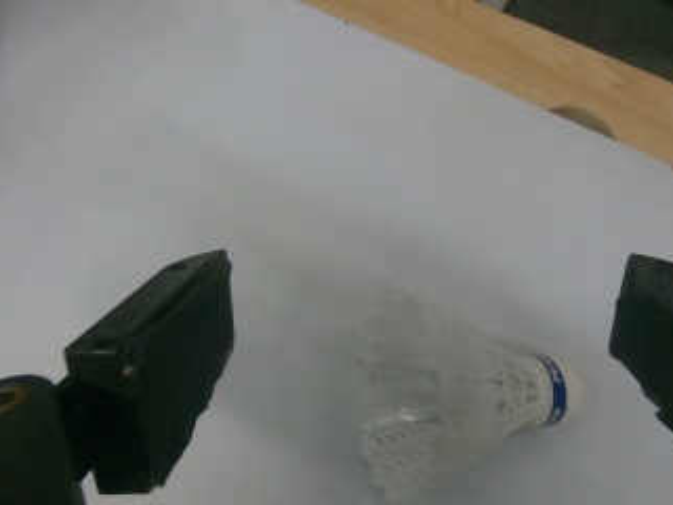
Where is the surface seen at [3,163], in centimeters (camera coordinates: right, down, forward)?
(-14.6, -4.0, 21.4)

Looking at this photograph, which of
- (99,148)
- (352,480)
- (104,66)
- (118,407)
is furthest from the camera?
(104,66)

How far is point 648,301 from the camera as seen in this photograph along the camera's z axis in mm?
76

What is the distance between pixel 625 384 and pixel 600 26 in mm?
1422

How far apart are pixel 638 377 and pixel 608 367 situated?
0.414 feet

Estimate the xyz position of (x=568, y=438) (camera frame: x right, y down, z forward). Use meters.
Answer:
(0.092, 0.074, 0.173)

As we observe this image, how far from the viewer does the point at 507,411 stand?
146mm

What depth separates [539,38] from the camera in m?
0.304

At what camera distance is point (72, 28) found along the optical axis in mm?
253

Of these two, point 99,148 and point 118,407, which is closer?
point 118,407

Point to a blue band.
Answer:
[556, 392]

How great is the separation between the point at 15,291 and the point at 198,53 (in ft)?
0.477

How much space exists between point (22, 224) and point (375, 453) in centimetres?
17.2

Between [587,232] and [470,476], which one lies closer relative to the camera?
[470,476]

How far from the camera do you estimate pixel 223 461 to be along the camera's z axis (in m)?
0.166

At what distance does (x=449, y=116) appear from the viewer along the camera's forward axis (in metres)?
0.241

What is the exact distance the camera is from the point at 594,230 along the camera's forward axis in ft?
0.704

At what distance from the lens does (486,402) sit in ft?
0.458
